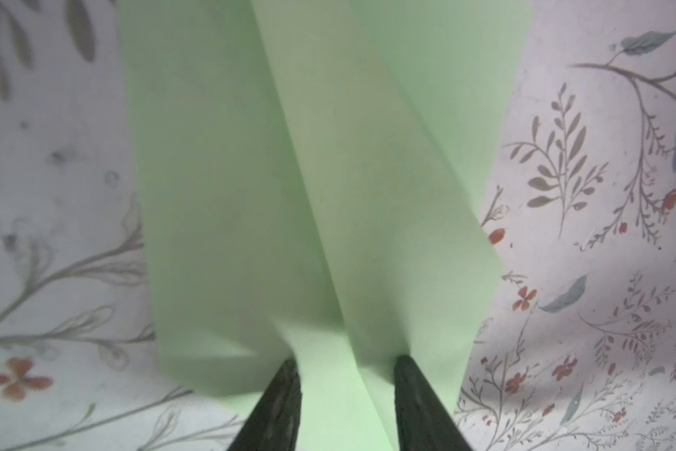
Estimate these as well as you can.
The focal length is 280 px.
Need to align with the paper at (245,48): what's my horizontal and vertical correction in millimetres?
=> 22 millimetres left, 90 millimetres up
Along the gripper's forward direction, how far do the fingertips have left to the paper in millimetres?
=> 11 millimetres
